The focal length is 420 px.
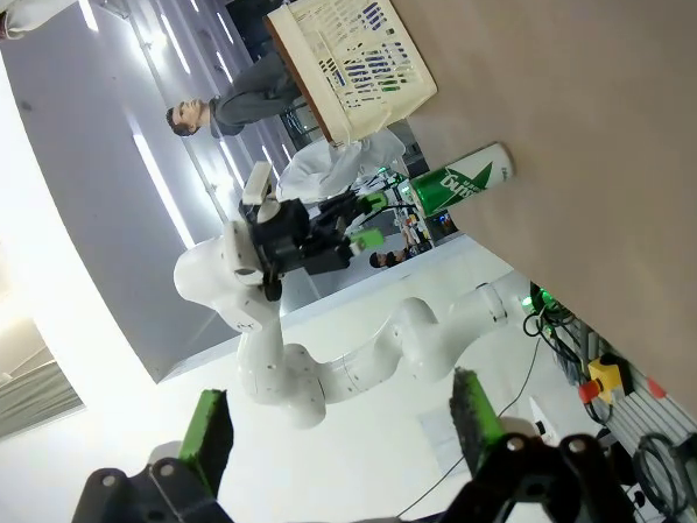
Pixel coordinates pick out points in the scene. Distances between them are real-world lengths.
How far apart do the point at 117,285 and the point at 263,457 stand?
130.0 centimetres

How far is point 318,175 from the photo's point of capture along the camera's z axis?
1859 mm

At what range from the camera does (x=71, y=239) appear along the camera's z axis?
6.282 ft

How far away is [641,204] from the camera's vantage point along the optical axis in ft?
0.840

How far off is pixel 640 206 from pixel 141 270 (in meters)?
2.704

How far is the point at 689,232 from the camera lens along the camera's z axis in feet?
0.685

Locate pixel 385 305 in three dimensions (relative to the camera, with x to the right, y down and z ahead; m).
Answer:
(0.173, 0.208, 1.946)

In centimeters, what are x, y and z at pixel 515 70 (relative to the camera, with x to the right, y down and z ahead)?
(16.5, -18.9, 35.9)

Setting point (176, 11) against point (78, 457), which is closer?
point (78, 457)

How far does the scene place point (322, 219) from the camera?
55.6cm

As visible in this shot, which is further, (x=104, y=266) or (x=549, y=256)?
(x=104, y=266)

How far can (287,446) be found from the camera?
215.0 cm

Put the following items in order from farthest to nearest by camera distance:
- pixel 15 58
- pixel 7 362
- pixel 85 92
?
pixel 85 92
pixel 7 362
pixel 15 58

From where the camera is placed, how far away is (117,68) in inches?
122.20

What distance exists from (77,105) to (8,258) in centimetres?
116.8

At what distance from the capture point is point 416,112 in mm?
884

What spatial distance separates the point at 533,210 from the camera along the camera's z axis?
0.496 m

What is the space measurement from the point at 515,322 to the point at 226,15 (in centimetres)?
805.0

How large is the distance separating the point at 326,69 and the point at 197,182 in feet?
12.122

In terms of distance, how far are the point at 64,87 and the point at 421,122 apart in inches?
105.47

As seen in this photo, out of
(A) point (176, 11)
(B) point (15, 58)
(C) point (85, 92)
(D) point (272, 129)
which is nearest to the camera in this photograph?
(B) point (15, 58)

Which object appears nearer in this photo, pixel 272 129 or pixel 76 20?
pixel 76 20

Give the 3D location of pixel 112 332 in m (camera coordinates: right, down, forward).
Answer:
(-1.301, 0.385, 2.021)
